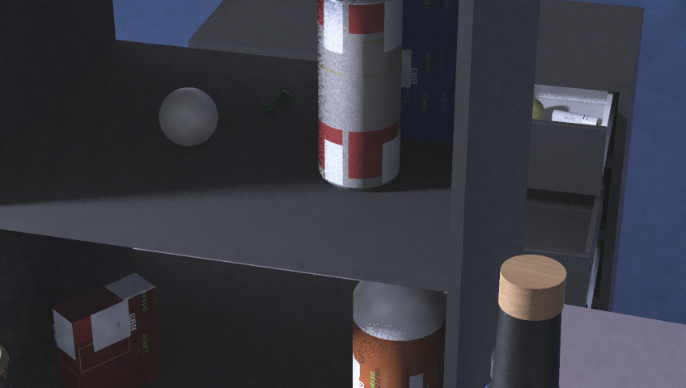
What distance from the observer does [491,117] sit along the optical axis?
2.909ft

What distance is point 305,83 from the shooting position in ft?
3.587

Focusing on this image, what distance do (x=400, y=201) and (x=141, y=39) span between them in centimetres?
303.2

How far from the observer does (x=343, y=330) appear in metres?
1.151

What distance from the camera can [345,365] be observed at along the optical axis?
3.637 feet

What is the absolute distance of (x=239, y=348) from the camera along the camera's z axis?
44.42 inches

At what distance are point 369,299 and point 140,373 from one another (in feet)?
0.673

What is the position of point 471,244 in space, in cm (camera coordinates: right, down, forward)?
(7.6, 3.0, 87.0)

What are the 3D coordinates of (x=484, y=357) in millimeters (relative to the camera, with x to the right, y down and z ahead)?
(96, 112, 1001)

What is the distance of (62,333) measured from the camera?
103.2 centimetres

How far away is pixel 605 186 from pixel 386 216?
1487 millimetres

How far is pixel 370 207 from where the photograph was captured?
927 mm

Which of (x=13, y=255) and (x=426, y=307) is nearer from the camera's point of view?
(x=426, y=307)

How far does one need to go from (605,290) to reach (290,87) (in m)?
1.288

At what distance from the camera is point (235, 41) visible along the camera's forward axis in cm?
224.1

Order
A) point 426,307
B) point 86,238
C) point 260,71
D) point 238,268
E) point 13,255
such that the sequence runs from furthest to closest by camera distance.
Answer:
point 238,268 → point 260,71 → point 13,255 → point 426,307 → point 86,238

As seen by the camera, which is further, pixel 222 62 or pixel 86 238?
pixel 222 62
